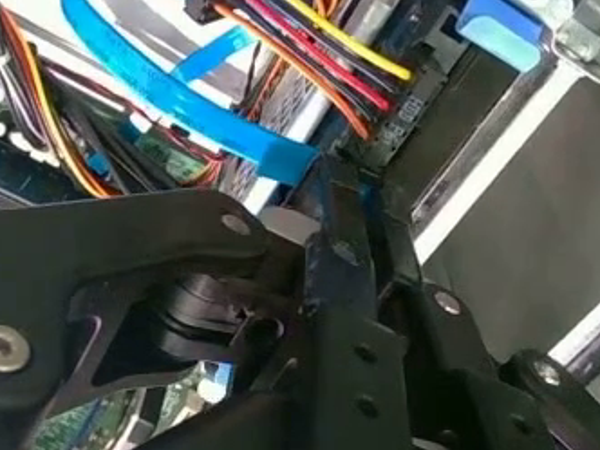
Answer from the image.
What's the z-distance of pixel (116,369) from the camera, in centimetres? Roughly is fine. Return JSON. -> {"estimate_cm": 10}
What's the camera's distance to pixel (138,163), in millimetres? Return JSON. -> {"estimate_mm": 257}
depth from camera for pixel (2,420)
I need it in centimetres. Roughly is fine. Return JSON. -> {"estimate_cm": 7}
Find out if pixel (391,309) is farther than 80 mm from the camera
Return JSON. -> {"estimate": true}
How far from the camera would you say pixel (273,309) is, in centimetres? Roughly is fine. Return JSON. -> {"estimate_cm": 11}
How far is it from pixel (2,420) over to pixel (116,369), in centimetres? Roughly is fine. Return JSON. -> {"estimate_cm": 4}
